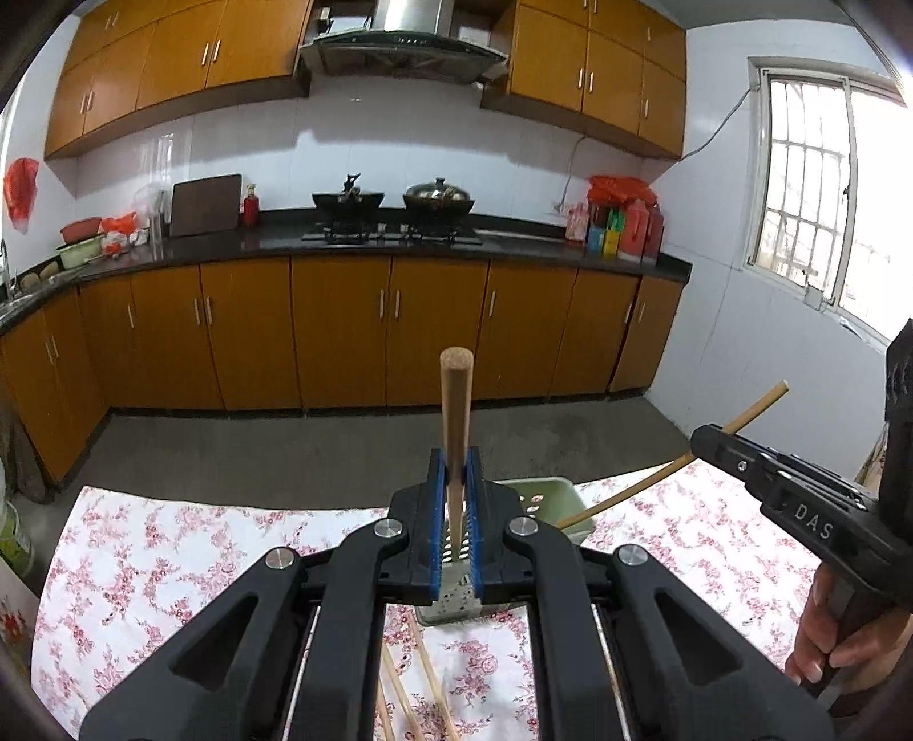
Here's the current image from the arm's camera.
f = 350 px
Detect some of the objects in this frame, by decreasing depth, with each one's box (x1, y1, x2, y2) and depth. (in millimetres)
1. red plastic bag: [587, 175, 658, 206], 1682 mm
2. pink plastic jug: [618, 199, 649, 262], 1625 mm
3. black wok: [403, 194, 474, 223], 1388 mm
4. red bottle: [243, 184, 260, 228], 1370 mm
5. pot with glass lid: [403, 178, 474, 223], 1337 mm
6. gas stove: [301, 222, 482, 246], 1306 mm
7. dark cutting board: [169, 174, 242, 237], 1289 mm
8. black wok: [312, 174, 384, 223], 1224 mm
9. green plastic basket: [415, 477, 595, 626], 282 mm

